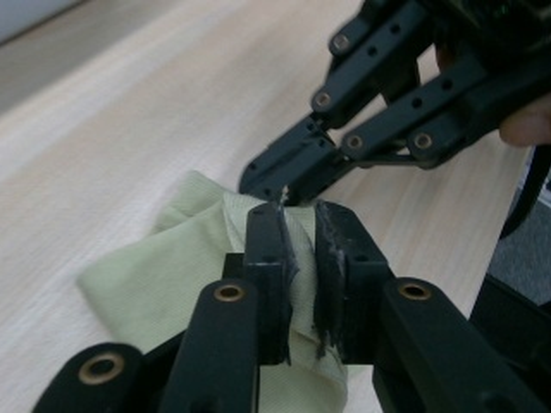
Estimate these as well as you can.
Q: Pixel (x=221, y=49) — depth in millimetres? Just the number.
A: 207
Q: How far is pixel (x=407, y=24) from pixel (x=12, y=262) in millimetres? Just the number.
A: 164
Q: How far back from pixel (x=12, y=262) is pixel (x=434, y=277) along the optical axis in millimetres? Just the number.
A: 38
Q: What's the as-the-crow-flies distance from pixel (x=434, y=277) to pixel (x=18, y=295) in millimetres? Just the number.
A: 171
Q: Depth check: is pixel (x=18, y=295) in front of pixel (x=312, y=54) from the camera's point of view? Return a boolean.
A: true
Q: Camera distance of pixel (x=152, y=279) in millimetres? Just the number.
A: 119
